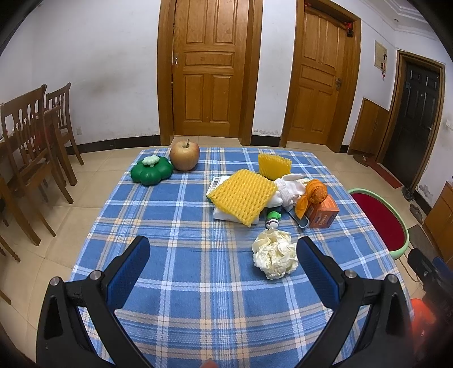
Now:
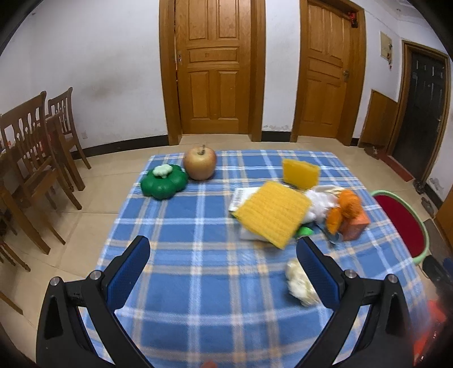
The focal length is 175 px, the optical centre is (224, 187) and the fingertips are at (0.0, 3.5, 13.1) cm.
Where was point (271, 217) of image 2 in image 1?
[241, 199]
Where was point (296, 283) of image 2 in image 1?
[259, 255]
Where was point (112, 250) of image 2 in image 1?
[101, 226]
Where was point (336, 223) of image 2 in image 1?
[303, 209]
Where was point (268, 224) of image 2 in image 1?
[238, 205]
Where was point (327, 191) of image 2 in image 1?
[297, 181]
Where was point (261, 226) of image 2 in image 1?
[231, 206]
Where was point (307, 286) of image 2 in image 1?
[269, 258]
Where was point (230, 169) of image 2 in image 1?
[212, 162]
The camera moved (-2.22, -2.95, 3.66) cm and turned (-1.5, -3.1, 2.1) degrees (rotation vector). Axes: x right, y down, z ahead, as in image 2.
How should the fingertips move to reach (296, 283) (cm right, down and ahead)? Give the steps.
Match in image 1: (259, 255)
Lens distortion: too large to triangulate
Depth by eye ≈ 15.2 cm
Right of the camera ≈ 7.5 cm
Down from the camera ≈ 10.2 cm
Offset = (right, down, depth) - fingertips = (7.5, 10.2, 15.2) - (0.0, 3.5, 13.1) = (7.5, 6.7, 2.1) cm
Between the fingers? no
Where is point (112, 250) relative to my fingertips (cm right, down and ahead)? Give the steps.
Match in image 1: (101, 226)
Lens distortion: too large to triangulate
Depth by eye ≈ 21.4 cm
Right of the camera ≈ -17.1 cm
Down from the camera ≈ 9.7 cm
Offset = (right, down, depth) - fingertips = (-17.1, 9.7, 21.4) - (0.0, 3.5, 13.1) = (-17.1, 6.2, 8.3) cm
Between the fingers? no
